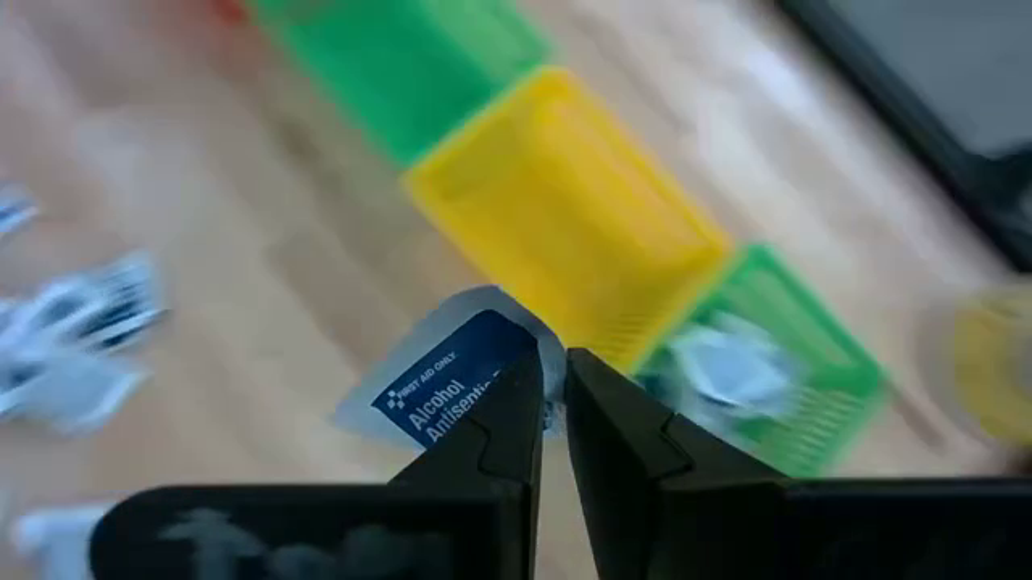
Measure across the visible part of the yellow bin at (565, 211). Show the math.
True size ≈ 15.4 cm
Edge pixels: (474, 119), (678, 323)
Size in pixels = sqrt((678 - 474)^2 + (323 - 119)^2) = 288 px
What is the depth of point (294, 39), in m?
0.34
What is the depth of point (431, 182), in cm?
28.6
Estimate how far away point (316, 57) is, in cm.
33.6
